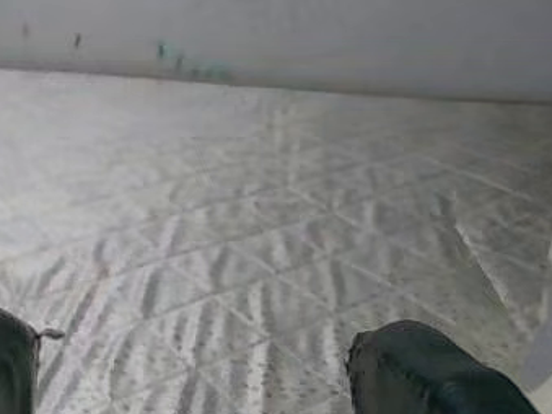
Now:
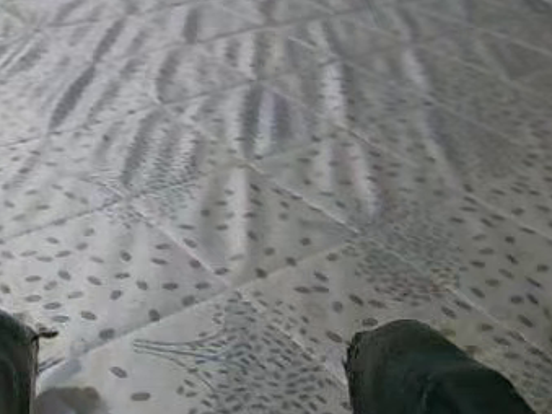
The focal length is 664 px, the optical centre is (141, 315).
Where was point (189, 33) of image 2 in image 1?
[147, 306]
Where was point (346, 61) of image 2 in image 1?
[274, 339]
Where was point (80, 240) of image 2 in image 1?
out of view
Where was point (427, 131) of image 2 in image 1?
out of view
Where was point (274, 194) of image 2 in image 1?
out of view
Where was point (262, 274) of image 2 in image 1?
out of view
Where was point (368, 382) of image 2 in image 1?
on the gripper
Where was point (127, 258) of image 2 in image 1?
out of view
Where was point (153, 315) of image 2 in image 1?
out of view
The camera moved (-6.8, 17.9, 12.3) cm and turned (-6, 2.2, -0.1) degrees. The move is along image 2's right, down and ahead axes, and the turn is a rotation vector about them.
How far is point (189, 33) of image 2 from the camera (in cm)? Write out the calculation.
Same point in image 1: (147, 306)
Lens distortion: small
Corrected for the turn = (147, 306) rotated by (6, -2.2, 0.1) degrees = (122, 236)
Parallax in y = 236 - 33 = 203 px
Pixels from centre = 236 - 315 = -79 px
Depth = (focal length * move down - pixels from centre * move ahead) / parallax = (664 * 17.9 - (-79) * 12.3) / 203 = (11885.6 - (-971.7)) / 203 = 12857.3 / 203 = 63.3 cm
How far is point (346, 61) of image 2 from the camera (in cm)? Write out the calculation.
Same point in image 1: (274, 339)
Lens distortion: small
Corrected for the turn = (274, 339) rotated by (6, -2.2, 0.1) degrees = (248, 270)
Parallax in y = 270 - 61 = 209 px
Pixels from centre = 270 - 315 = -45 px
Depth = (focal length * move down - pixels from centre * move ahead) / parallax = (664 * 17.9 - (-45) * 12.3) / 209 = (11885.6 - (-553.5)) / 209 = 12439.1 / 209 = 59.5 cm
